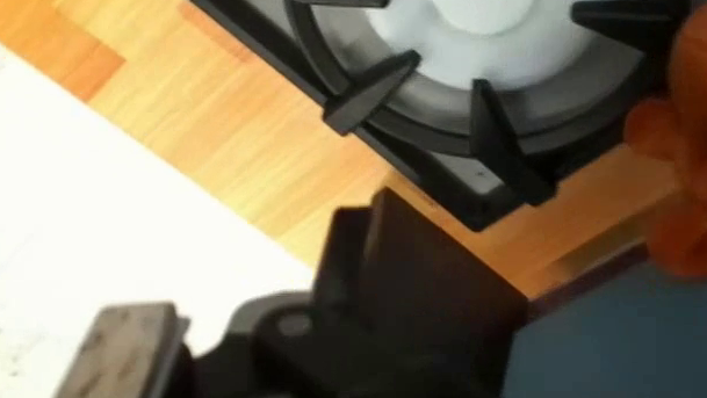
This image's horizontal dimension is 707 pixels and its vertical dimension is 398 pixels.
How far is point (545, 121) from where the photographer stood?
0.26 m

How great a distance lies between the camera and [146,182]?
1.18 metres

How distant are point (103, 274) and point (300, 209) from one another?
1.04 meters

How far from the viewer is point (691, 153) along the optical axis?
0.682ft

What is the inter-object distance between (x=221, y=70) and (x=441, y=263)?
106 millimetres

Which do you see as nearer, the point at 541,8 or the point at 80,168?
the point at 541,8

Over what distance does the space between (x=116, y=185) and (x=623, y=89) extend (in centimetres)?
102.8

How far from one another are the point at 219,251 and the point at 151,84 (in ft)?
3.09

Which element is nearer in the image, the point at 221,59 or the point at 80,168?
the point at 221,59

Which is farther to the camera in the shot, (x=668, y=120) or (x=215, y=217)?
(x=215, y=217)

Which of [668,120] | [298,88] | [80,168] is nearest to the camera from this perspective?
[668,120]

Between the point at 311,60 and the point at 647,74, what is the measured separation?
0.10 meters

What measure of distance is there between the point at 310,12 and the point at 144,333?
0.16 m

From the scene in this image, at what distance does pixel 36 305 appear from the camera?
140.4 cm

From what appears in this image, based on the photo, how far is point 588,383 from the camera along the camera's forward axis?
0.775 feet

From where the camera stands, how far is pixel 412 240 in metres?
0.32

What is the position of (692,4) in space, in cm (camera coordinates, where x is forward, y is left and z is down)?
(22.6, -9.5, -5.5)

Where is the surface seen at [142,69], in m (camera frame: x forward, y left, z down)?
(0.316, 0.075, -0.047)

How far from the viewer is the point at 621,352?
234 mm

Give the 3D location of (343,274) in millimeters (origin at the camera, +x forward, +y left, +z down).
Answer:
(131, 1, 11)

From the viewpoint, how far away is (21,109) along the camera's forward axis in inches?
44.76

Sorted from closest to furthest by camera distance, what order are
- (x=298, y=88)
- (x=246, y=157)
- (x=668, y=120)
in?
(x=668, y=120)
(x=298, y=88)
(x=246, y=157)

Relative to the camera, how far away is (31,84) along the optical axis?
1.11 meters
